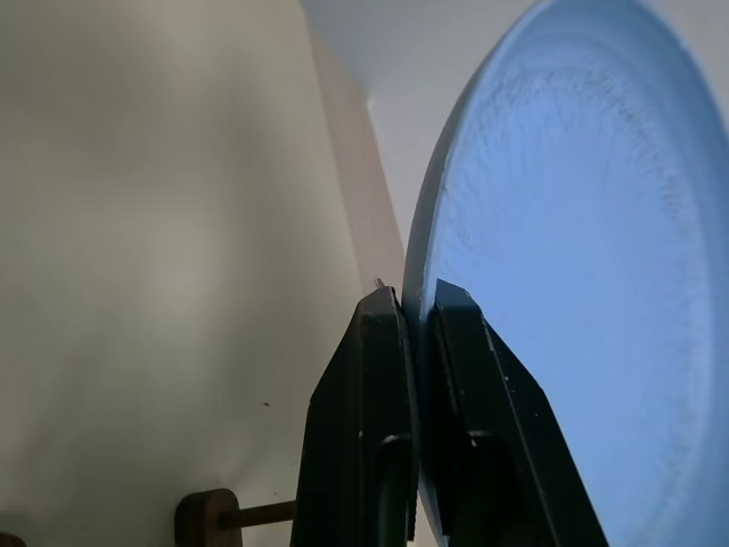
[request] Any blue plate in view?
[reply] Yes
